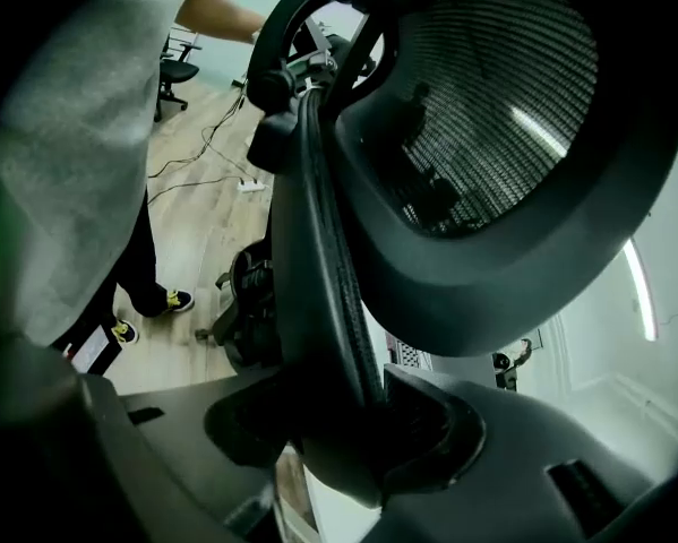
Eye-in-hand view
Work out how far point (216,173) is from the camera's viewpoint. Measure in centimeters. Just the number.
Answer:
110
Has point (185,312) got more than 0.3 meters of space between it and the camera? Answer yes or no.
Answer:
yes
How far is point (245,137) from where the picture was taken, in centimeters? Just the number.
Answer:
143
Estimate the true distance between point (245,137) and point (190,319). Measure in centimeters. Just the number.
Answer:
184
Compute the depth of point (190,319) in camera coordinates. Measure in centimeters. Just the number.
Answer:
71
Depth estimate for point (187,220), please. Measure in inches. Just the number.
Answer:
34
